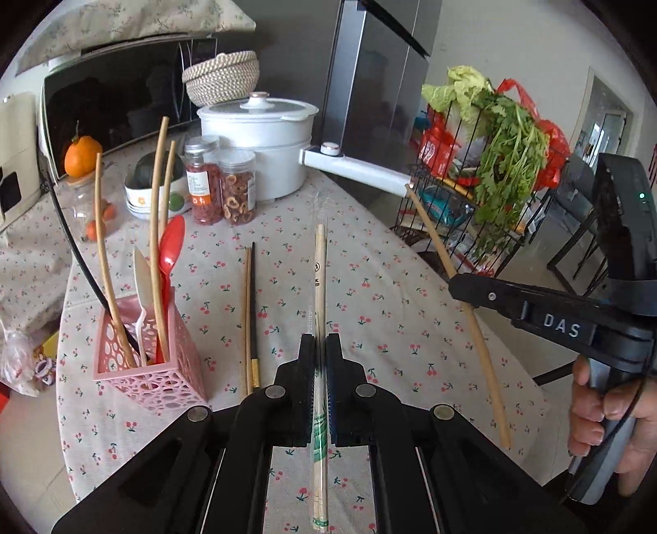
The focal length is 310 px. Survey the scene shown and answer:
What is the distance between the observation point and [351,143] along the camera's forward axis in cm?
67.3

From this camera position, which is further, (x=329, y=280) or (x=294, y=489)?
(x=329, y=280)

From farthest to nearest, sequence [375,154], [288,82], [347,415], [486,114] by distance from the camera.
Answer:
[375,154] → [288,82] → [486,114] → [347,415]

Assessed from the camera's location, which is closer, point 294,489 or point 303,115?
point 294,489

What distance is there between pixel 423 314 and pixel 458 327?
0.056 meters

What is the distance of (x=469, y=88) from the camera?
280mm

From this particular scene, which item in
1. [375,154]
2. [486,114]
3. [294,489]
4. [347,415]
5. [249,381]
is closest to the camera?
[347,415]

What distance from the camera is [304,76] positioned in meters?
0.539

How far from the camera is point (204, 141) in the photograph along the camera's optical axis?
0.322 meters

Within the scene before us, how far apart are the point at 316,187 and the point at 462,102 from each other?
0.364m

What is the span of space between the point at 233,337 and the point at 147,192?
297 millimetres

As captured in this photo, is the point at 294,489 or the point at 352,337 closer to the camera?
the point at 294,489

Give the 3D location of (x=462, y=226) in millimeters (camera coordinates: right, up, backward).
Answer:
(306, 111, -480)

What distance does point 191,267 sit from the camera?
0.340 metres

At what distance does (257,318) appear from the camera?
0.985 ft

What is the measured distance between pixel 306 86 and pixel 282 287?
0.586m

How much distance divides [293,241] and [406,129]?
1.103 meters

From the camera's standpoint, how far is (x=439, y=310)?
13.35 inches

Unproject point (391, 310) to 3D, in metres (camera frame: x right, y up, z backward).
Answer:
(0.097, -0.045, -0.336)

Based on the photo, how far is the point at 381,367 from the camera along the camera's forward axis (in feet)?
0.899

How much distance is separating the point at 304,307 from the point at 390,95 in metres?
0.852

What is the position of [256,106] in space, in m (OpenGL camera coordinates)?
(-0.120, 0.321, -0.386)

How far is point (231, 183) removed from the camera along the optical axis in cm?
36.1
